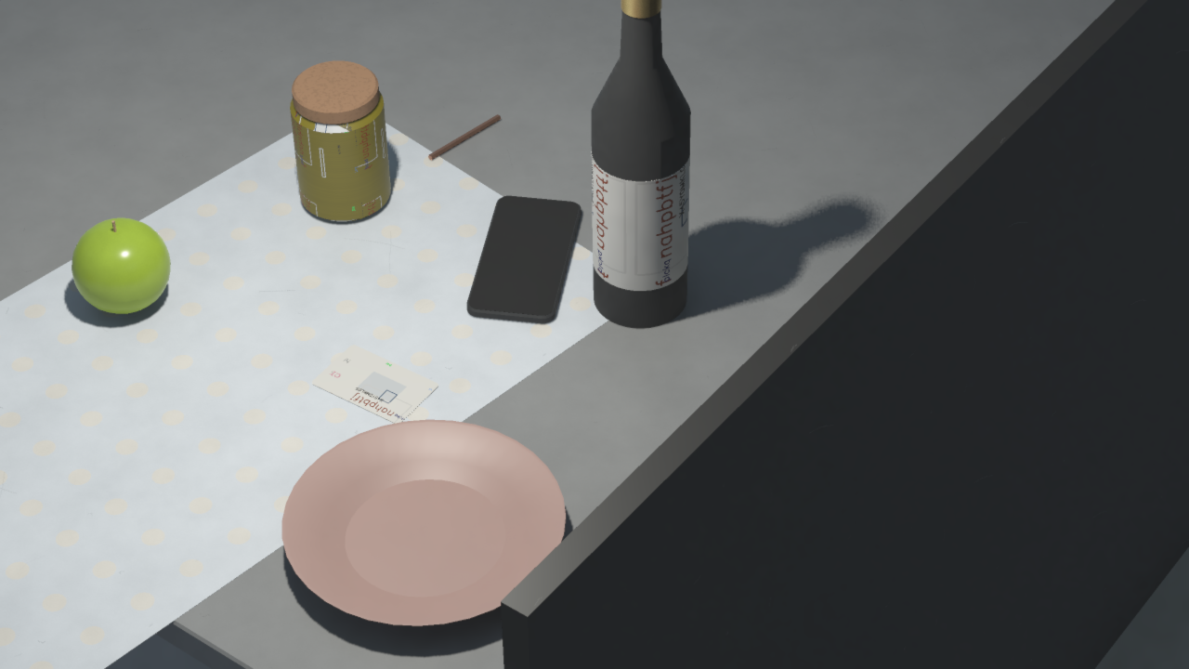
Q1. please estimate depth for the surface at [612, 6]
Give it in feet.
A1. It's about 7.6 feet away.

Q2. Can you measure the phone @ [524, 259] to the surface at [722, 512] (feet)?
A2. 1.6 feet

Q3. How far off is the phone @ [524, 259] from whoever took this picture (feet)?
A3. It's about 6.7 feet away.

